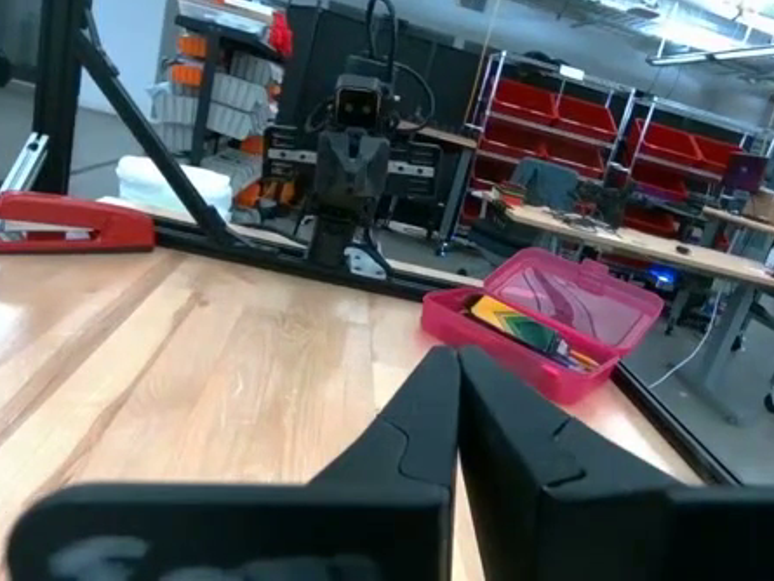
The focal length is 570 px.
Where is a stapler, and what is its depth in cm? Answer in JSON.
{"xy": [37, 223], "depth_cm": 60.2}
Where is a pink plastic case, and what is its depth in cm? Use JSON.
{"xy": [600, 310], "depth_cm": 76.8}
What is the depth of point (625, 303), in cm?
76.4
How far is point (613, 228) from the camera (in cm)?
287.8
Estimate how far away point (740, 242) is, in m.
3.731
